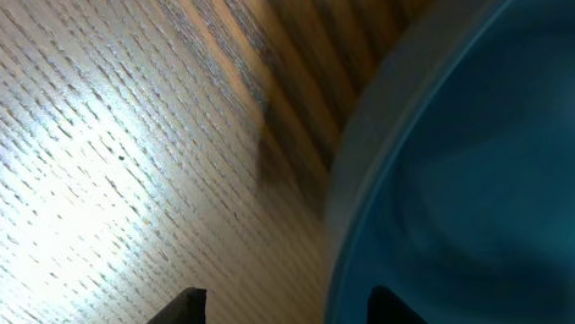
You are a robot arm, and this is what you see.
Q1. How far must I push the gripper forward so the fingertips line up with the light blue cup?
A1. ~5 cm

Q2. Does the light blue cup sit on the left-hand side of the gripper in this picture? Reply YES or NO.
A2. NO

